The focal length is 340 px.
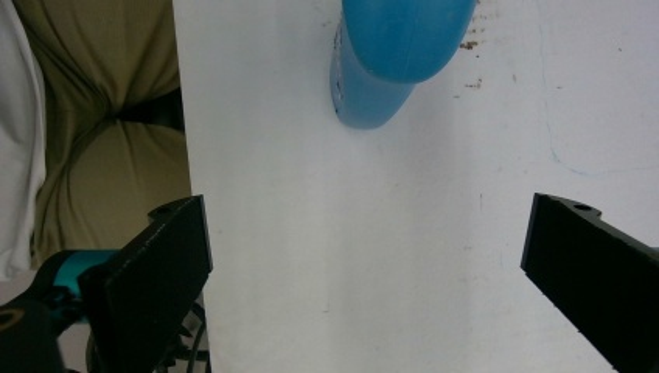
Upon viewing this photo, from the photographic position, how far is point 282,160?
27.8cm

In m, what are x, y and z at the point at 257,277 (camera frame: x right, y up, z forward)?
(-0.059, -0.075, 0.278)

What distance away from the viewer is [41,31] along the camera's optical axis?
369 millimetres

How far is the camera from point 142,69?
1.387 ft

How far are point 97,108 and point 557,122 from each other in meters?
0.501

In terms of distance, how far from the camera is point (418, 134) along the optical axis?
11.00 inches

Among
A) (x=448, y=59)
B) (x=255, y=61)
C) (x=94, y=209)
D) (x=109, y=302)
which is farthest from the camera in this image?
(x=94, y=209)

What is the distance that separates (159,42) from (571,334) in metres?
0.528

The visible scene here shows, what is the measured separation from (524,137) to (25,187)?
0.489 metres

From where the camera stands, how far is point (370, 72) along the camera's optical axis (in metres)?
0.136

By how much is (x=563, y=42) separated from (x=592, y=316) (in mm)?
288

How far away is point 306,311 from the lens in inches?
10.98

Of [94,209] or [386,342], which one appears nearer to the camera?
[386,342]

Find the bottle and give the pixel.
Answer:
(389, 62)

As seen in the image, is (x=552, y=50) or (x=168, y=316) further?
(x=552, y=50)

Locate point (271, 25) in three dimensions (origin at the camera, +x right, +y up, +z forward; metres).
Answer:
(-0.048, 0.132, 0.276)

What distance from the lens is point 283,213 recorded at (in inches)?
10.94

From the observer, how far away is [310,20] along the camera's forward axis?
277 mm
